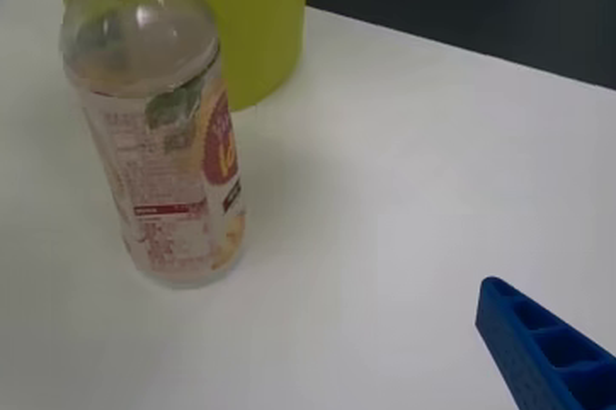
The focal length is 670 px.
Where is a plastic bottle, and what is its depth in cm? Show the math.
Position in the image: (154, 89)
Edges: (80, 105), (221, 58)
Size in the image = sqrt((221 - 80)^2 + (105 - 58)^2) = 149 px
True size ≈ 6.2 cm
Depth = focal length * true size / size in the image = 670 * 6.2 / 149 = 27.9 cm
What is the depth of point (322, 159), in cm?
41.9
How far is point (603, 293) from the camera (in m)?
0.34
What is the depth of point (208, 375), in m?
0.33
